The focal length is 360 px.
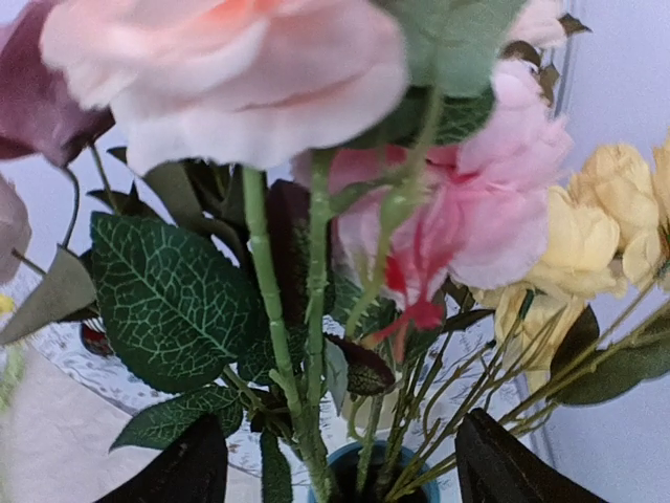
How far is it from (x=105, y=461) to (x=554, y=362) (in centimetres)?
49.6

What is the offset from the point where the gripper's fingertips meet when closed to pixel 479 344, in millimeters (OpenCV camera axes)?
(203, 83, 378)

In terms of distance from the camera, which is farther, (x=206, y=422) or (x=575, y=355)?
(x=575, y=355)

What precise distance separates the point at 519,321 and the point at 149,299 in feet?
0.415

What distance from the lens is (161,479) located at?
0.058 meters

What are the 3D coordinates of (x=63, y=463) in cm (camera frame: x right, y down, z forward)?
(-36.9, 28.8, 32.1)

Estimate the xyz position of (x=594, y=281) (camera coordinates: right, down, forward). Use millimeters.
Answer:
(91, 11, 103)

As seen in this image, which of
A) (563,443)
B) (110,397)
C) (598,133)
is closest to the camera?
(598,133)

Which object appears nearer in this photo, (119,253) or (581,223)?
(119,253)

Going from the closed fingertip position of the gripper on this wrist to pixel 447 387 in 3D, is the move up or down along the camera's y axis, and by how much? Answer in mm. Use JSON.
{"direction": "down", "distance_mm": 126}

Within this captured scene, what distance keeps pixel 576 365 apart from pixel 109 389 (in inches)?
21.71

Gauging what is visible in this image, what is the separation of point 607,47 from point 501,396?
1.424 ft

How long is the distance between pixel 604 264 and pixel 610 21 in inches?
13.26

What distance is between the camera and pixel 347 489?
163 millimetres

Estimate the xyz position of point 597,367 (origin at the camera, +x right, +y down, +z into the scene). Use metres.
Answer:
(0.099, 0.045, 0.105)

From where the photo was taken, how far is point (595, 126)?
312mm

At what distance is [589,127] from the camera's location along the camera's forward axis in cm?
32.1

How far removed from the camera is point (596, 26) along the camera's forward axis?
0.263 m

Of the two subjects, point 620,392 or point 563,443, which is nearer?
point 620,392

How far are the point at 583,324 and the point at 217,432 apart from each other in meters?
0.144

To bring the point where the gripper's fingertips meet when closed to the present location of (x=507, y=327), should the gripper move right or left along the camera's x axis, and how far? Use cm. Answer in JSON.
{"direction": "right", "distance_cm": 6.6}

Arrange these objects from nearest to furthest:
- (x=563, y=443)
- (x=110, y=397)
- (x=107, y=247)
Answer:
(x=107, y=247) < (x=563, y=443) < (x=110, y=397)

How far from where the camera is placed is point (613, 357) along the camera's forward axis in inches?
3.99

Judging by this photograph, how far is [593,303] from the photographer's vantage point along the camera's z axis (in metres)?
0.340

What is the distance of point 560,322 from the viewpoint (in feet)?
0.398

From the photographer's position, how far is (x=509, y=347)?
0.131m

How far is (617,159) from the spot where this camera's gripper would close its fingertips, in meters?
0.132
